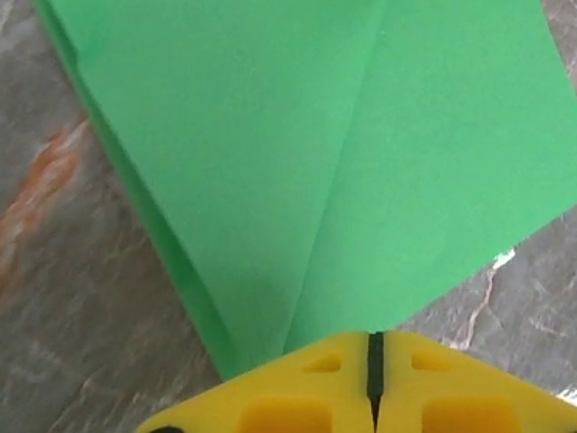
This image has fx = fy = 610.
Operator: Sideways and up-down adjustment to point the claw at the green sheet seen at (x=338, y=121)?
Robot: Left: 0.7 centimeters and up: 2.5 centimeters
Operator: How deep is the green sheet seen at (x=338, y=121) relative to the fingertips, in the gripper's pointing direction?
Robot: 3.6 centimeters
